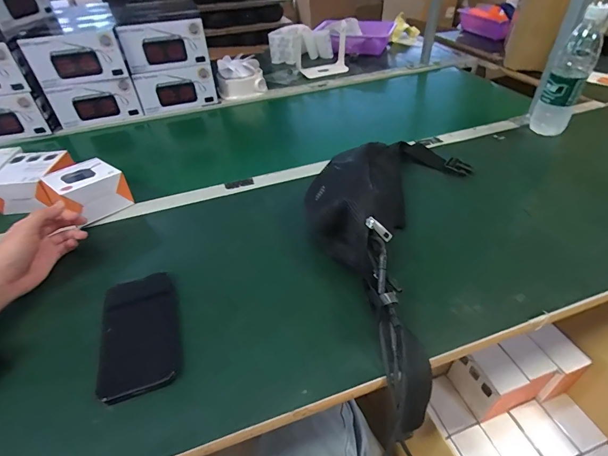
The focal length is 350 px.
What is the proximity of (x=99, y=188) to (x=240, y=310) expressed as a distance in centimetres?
31.6

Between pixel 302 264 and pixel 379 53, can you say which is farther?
pixel 379 53

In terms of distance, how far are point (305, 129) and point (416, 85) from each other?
1.201ft

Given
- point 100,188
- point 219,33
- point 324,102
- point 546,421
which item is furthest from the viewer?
point 219,33

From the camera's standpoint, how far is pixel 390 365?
0.362m

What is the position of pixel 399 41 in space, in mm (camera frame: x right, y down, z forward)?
(339, -665, 1238)

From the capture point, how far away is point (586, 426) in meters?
0.611

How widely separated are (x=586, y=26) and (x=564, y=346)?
555 millimetres

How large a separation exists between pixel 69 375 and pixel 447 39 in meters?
1.524

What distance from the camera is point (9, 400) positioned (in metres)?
0.356

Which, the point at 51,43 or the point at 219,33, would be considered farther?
the point at 219,33

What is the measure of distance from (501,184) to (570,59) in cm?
25.6

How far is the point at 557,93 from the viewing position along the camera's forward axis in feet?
2.148

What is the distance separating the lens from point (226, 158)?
101.4cm

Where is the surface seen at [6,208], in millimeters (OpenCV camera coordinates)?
(-518, -35, 606)

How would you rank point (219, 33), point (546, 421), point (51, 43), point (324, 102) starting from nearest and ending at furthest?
point (546, 421)
point (51, 43)
point (324, 102)
point (219, 33)

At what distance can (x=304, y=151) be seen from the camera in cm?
112.5

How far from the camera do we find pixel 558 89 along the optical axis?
0.650 meters

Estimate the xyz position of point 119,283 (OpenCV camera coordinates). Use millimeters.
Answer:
(-247, 74, 464)

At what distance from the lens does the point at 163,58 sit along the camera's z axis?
2.663ft

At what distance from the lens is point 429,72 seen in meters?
1.044

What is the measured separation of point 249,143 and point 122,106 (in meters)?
0.338

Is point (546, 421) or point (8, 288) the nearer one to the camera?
point (8, 288)
